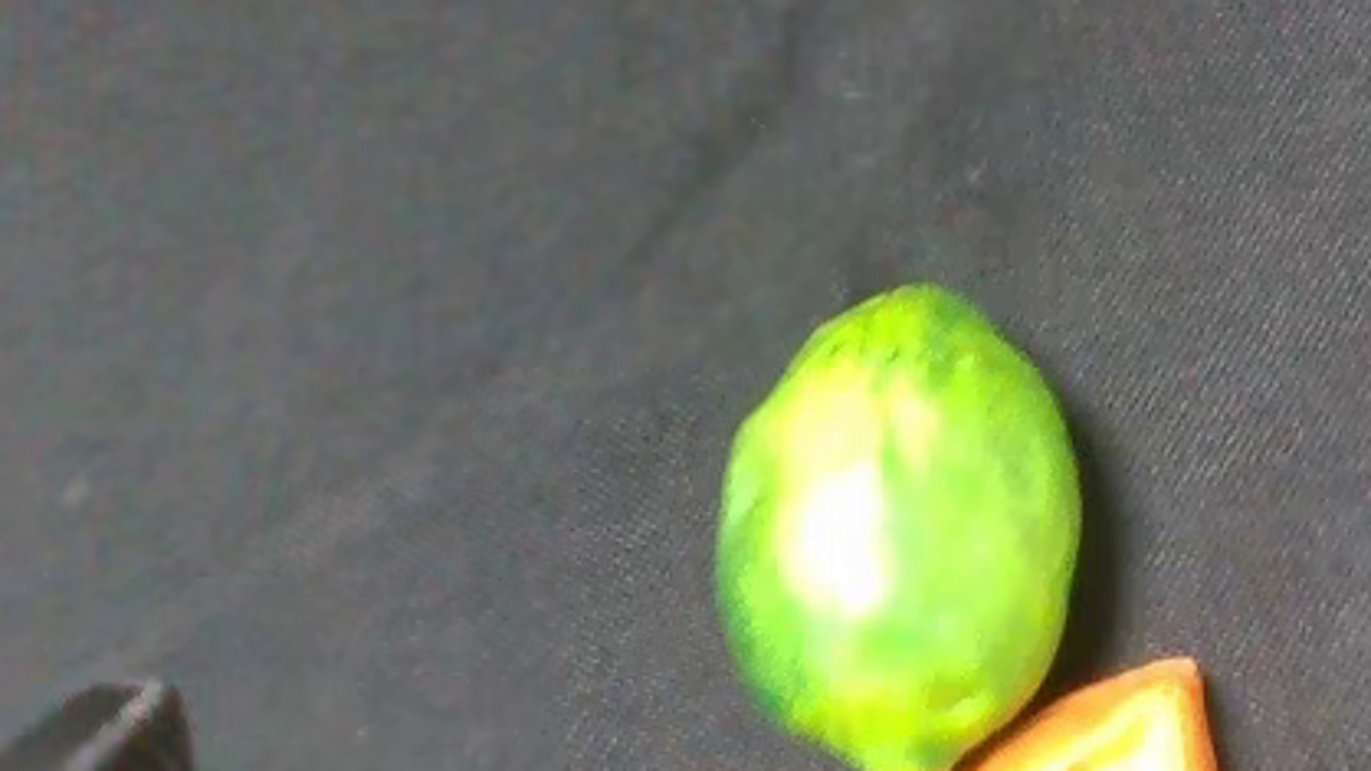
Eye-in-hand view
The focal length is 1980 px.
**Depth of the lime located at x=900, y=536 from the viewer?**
0.34m

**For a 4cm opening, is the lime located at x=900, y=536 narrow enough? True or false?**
False

